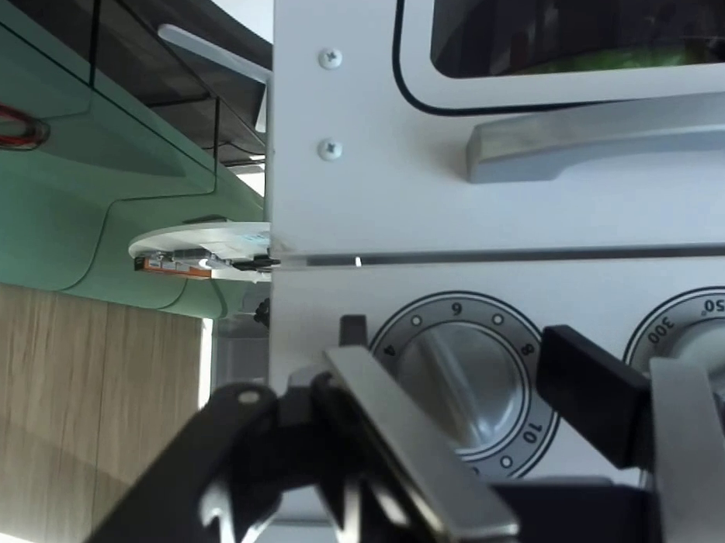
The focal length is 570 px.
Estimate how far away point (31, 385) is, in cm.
225.6
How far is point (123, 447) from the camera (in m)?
2.731
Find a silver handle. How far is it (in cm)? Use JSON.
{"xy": [524, 148], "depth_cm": 15.9}
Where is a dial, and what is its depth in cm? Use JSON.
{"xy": [455, 346], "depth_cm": 16.8}
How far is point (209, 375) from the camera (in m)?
3.372
